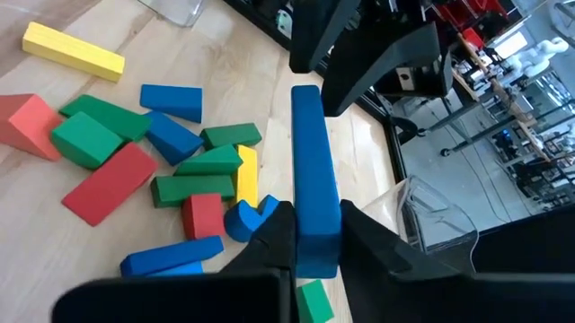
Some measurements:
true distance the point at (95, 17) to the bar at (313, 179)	13.3 in
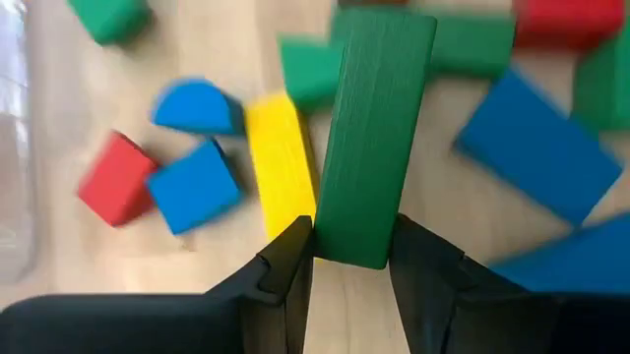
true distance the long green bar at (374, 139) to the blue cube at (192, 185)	3.4 in
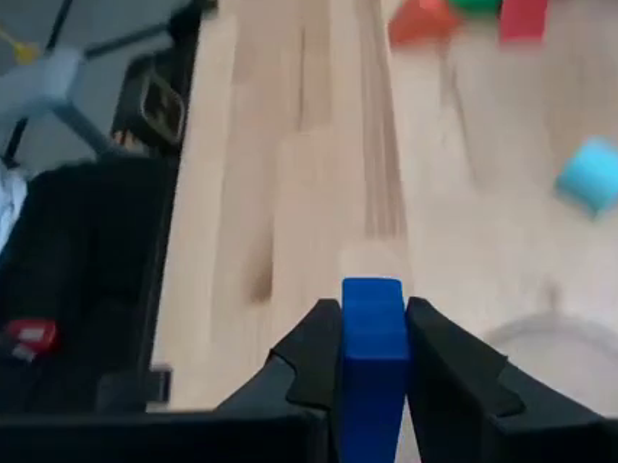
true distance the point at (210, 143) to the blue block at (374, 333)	13.3 in
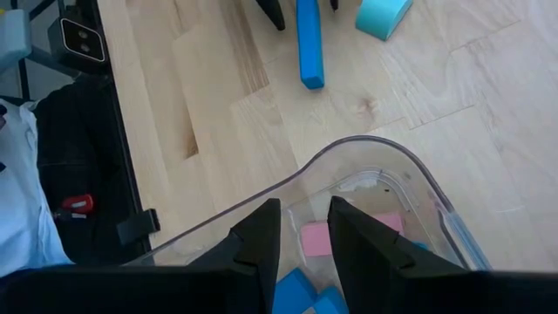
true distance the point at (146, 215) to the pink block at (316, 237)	7.5 in
